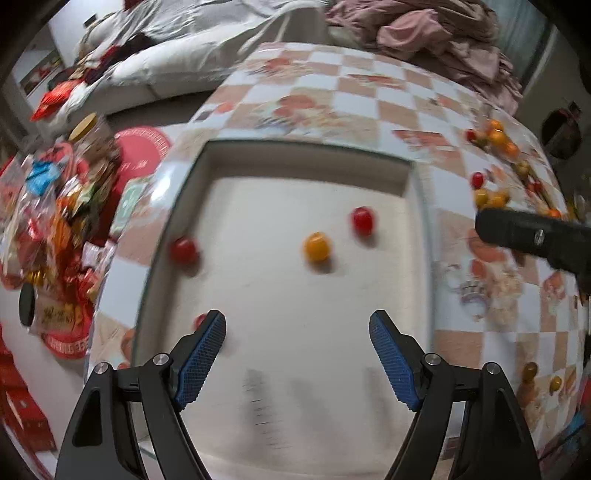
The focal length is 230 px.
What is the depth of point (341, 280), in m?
0.178
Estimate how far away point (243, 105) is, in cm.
27.2
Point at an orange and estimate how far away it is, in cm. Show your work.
Position in the image: (317, 247)
Edges: (311, 235), (324, 260)
Size in pixels = sqrt((324 - 311)**2 + (260 - 235)**2) = 28 px
Physical size ~ 2.1 cm
Depth = focal length * physical size / size in pixels = 230 * 2.1 / 28 = 17.2 cm
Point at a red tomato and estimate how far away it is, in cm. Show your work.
Position in the image: (362, 217)
Edges: (362, 206), (362, 235)
Size in pixels = 235 - 206 = 29 px
Physical size ~ 2.4 cm
Depth = focal length * physical size / size in pixels = 230 * 2.4 / 29 = 19.0 cm
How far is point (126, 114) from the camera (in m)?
1.133
